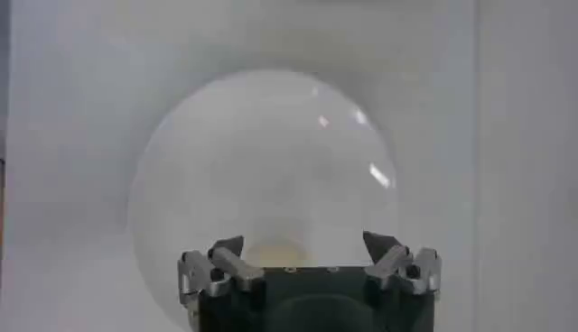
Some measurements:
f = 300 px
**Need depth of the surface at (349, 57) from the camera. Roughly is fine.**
38 cm

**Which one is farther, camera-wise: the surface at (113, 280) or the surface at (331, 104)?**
the surface at (331, 104)

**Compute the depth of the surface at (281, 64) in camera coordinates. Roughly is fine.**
35 cm

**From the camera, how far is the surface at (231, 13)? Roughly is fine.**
33 cm

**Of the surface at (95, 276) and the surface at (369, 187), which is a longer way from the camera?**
the surface at (369, 187)

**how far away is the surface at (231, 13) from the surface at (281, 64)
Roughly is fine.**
8 cm

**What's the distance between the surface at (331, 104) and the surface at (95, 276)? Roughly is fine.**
31 cm

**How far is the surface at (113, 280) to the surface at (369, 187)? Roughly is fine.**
30 cm

